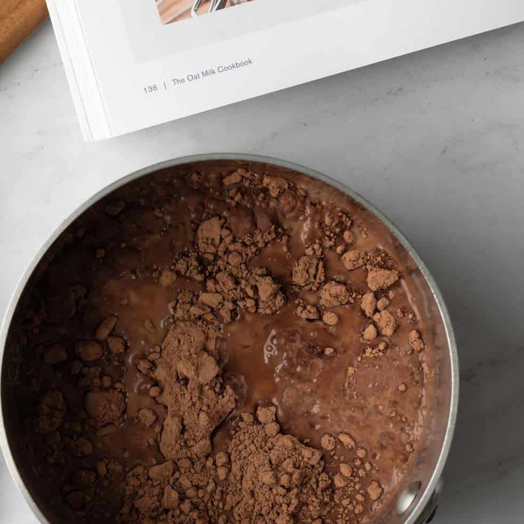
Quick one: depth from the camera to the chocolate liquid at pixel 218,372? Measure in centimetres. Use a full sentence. The chocolate liquid at pixel 218,372 is at a depth of 40.5 cm.
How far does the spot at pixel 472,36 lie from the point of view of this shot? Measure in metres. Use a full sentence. The distance from the camera to the spot at pixel 472,36 is 0.424 m.
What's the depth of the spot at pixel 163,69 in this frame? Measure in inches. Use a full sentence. The distance from the camera to the spot at pixel 163,69 is 15.9 in.
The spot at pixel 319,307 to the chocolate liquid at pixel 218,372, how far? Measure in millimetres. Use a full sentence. The chocolate liquid at pixel 218,372 lies at a distance from the spot at pixel 319,307 of about 52 mm.
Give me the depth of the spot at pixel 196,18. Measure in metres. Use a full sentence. Relative to the camera, the spot at pixel 196,18 sits at a depth of 0.405 m.
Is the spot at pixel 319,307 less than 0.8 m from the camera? Yes.
